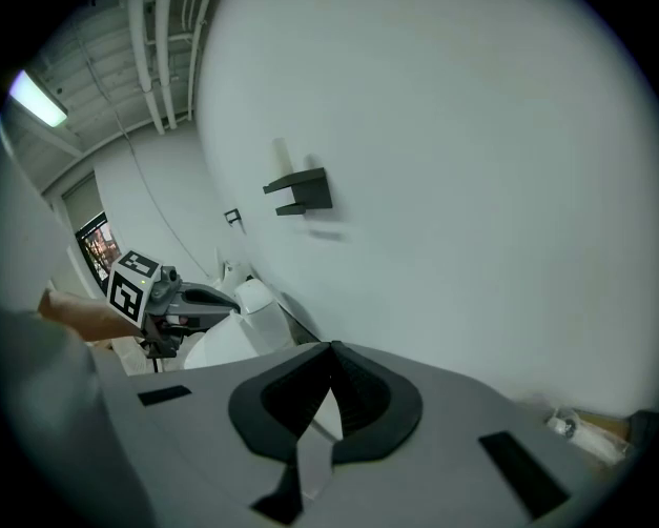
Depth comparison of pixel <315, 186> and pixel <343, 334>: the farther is pixel <343, 334>.
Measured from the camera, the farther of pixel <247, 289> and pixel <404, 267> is pixel <247, 289>.
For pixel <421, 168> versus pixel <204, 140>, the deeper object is pixel <204, 140>.
